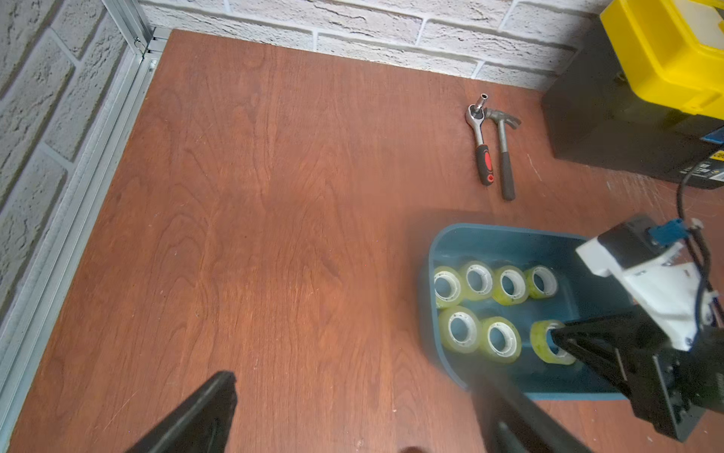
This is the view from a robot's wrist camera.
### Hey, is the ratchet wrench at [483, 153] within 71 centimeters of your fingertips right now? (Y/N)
Y

